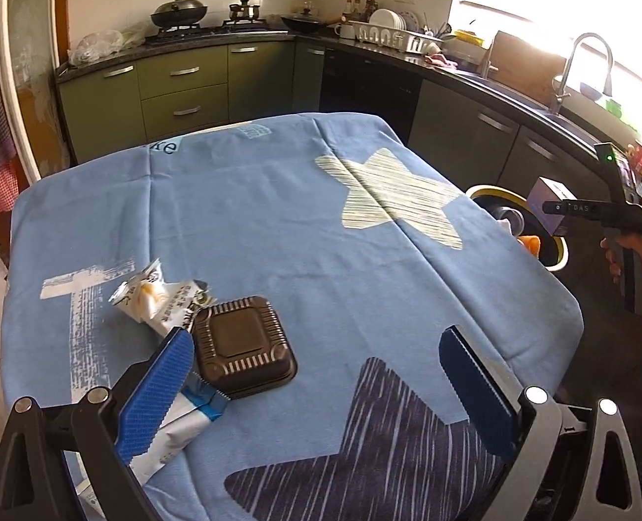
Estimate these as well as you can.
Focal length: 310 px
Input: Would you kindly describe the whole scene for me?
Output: This is a kitchen seen from above a table with a blue, star-patterned cloth, on which a dark brown plastic tray and some wrappers are lying. Behind it are green and dark cabinets under a dark countertop, with a stove, a dish rack and a sink. Gripper jaws show at the bottom, and a hand holding another device is at the right edge.
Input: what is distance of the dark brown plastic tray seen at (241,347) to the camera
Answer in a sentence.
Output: The depth is 189 mm.
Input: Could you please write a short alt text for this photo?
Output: A gripper reaches over a kitchen table covered with a star-patterned cloth, where a plastic tray and crumpled wrappers lie.
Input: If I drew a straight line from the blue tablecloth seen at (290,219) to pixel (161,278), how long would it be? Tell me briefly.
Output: Roughly 152 mm in a straight line.
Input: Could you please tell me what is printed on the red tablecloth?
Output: The tablecloth is actually blue, and it is printed with large stars and some lettering.
